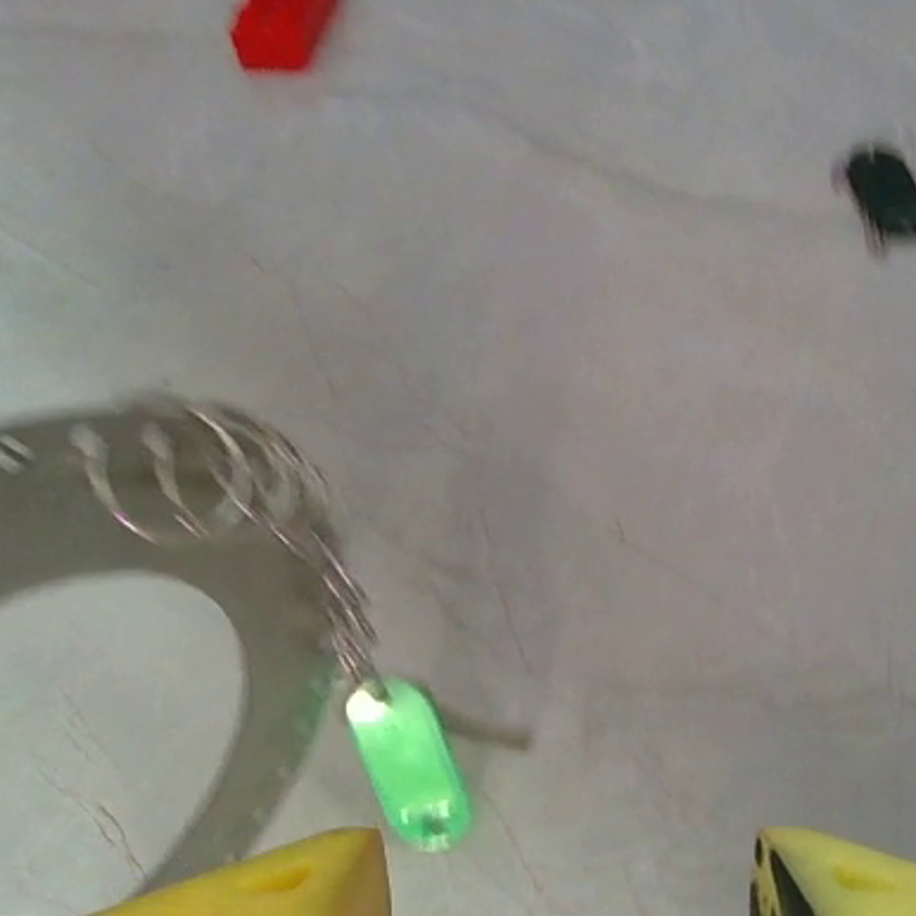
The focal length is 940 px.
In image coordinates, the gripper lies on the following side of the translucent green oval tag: right.
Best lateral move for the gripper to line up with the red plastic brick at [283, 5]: left.
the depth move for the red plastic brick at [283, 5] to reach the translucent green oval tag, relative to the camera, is closer
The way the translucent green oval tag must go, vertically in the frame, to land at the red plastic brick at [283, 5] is up.
